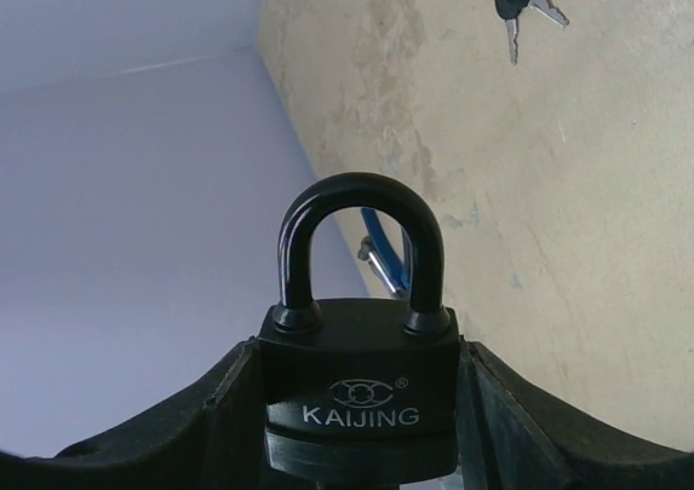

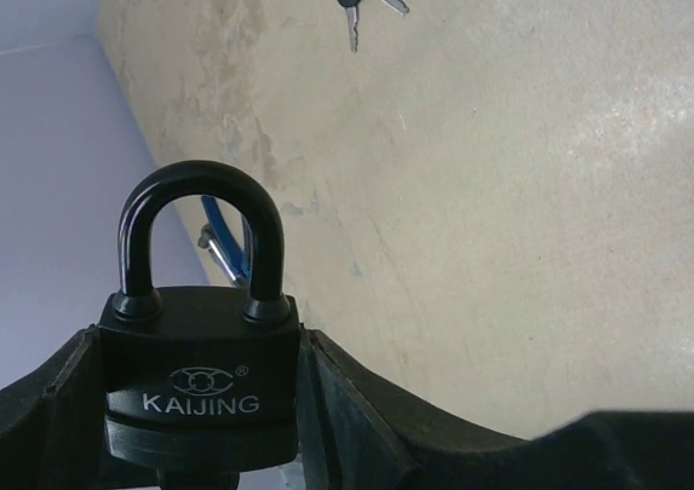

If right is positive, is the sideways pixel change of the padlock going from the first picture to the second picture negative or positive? negative
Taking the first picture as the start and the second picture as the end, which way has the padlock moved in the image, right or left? left
